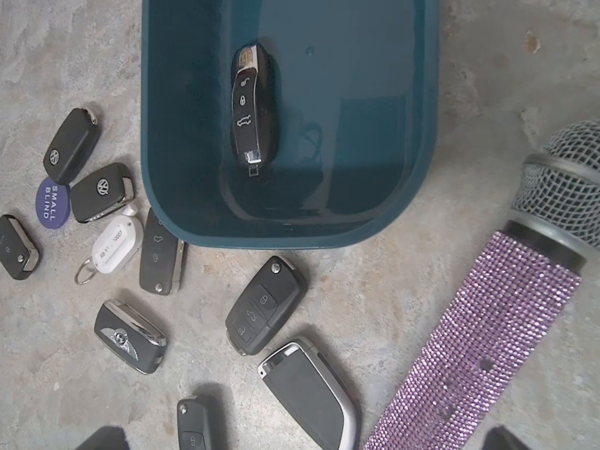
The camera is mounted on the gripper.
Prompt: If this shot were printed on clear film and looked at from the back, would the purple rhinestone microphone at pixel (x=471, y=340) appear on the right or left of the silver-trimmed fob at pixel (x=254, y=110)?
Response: Left

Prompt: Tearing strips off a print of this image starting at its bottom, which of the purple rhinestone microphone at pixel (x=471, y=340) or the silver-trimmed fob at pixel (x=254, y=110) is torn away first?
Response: The purple rhinestone microphone

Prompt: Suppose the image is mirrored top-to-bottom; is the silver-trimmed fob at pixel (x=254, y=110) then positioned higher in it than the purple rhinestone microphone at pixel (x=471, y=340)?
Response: No

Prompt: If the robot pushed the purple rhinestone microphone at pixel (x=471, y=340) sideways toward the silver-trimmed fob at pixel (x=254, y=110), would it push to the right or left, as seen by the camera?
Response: Left

